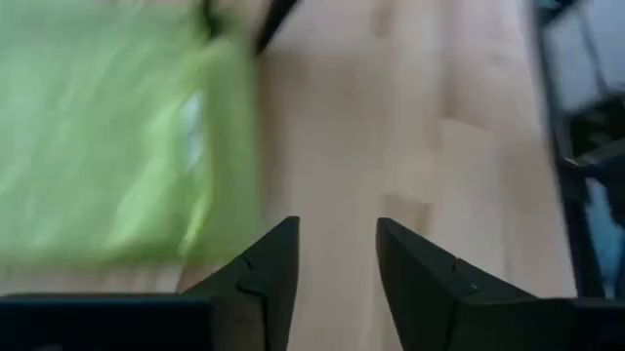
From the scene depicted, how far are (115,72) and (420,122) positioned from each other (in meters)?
0.177

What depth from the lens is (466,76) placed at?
230 millimetres

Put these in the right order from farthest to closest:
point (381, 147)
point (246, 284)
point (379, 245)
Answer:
point (381, 147) > point (379, 245) > point (246, 284)

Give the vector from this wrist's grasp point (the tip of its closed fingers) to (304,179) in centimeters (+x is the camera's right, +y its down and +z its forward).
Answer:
(-1.6, -1.8, 5.8)

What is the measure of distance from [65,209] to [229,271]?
0.372 ft

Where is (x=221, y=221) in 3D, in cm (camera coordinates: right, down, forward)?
(-4.4, 2.0, 14.9)

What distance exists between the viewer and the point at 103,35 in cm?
17.0

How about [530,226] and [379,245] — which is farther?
[530,226]

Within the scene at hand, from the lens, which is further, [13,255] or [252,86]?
[252,86]

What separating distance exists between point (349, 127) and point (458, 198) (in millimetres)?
78

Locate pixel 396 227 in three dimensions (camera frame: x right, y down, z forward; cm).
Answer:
(2.5, 1.5, 9.6)

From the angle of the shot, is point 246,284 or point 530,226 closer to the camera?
point 246,284

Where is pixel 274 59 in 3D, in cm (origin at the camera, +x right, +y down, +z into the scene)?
(-2.5, -7.3, 19.4)

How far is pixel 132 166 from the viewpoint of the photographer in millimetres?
149

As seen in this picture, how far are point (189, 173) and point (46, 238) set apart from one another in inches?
2.45

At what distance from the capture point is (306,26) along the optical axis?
0.689 feet

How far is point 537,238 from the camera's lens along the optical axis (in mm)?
191

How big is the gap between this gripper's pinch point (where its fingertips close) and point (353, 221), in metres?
0.057

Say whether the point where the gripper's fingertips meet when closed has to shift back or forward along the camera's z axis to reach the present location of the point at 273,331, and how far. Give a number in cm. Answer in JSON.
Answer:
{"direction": "back", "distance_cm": 4.4}

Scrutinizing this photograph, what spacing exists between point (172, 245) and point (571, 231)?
0.234 m

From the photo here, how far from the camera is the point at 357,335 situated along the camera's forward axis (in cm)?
14.5

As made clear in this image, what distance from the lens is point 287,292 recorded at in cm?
8.0

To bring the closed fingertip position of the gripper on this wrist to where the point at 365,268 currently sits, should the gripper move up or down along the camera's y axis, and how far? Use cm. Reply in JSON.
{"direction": "down", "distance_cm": 2.6}

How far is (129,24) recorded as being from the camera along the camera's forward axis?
0.581 ft

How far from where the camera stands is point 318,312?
5.69 inches

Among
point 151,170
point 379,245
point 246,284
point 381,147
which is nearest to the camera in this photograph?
point 246,284

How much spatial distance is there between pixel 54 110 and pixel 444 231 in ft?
0.685
